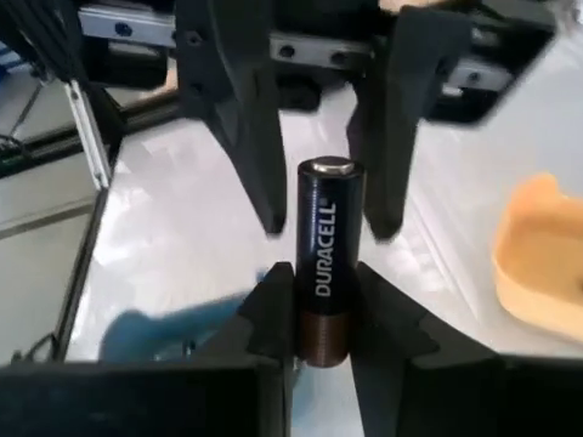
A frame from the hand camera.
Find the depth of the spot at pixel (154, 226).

Around 46.4 cm

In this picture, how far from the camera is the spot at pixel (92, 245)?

Around 47.1 cm

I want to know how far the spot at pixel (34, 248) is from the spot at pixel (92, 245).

Around 163.4 cm

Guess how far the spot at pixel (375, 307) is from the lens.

Around 7.7 cm

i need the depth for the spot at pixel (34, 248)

Around 179.2 cm

